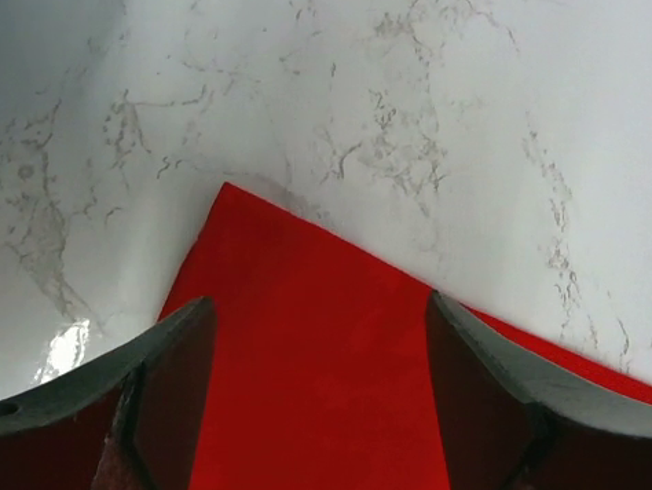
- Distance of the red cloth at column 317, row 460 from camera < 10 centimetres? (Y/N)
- N
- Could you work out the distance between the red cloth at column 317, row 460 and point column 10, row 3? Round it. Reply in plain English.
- They're about 18 centimetres apart.
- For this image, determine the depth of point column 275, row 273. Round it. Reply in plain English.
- Somewhere near 18 centimetres.
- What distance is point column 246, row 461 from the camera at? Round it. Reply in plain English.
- Approximately 18 centimetres.
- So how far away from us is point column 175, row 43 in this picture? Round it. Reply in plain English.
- Point column 175, row 43 sits about 17 centimetres away.
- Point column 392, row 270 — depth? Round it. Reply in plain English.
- Approximately 19 centimetres.
